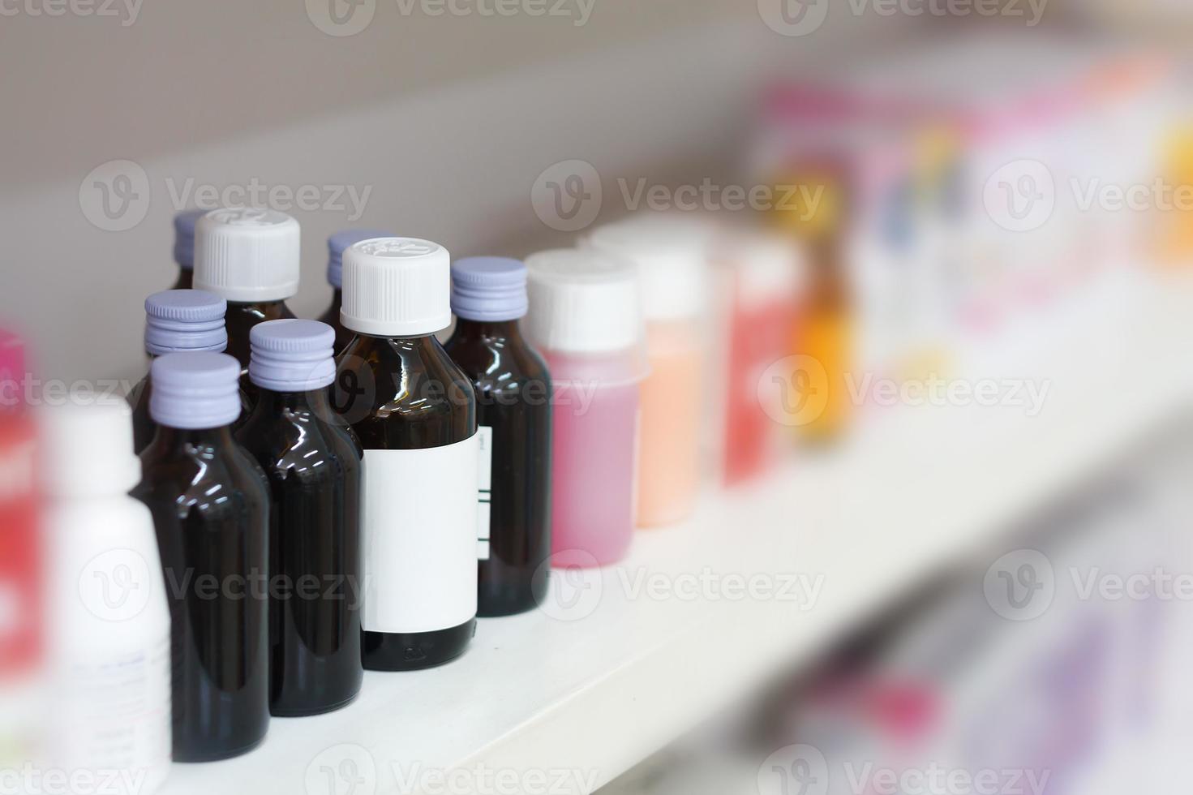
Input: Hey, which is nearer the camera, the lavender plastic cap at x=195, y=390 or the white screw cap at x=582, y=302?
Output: The lavender plastic cap.
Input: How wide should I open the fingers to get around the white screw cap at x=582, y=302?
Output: 3.5 cm.
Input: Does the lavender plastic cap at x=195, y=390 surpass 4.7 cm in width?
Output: No.
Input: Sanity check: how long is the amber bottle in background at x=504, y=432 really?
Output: 11.1 cm.
